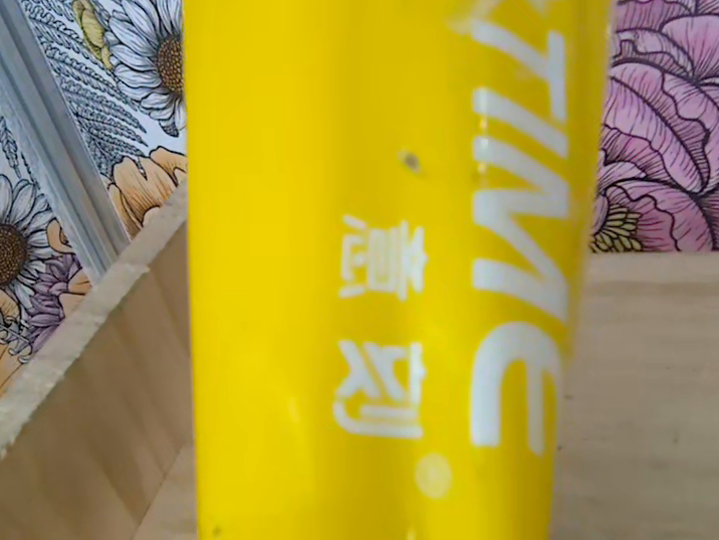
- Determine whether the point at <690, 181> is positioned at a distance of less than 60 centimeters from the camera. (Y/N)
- Y
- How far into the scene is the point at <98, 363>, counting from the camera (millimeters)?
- Close to 176 millimeters.
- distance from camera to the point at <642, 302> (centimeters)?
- It's about 21.2 centimeters away.
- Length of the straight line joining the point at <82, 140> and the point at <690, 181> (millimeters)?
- About 543 millimeters apart.
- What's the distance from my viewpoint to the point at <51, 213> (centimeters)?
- Maybe 68.3 centimeters.
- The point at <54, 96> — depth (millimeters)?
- It's roughly 640 millimeters from the lens.
